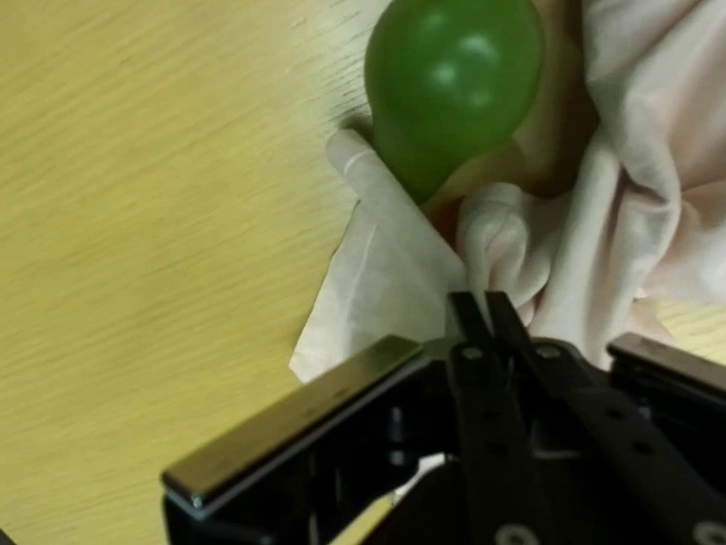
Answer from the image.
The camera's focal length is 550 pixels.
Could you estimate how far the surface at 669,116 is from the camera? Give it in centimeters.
20.0
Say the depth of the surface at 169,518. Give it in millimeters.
83
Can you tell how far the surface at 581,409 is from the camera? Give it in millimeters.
98
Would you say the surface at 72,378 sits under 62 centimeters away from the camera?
yes
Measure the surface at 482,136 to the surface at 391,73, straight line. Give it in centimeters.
3.6
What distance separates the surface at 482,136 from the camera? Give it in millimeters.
185
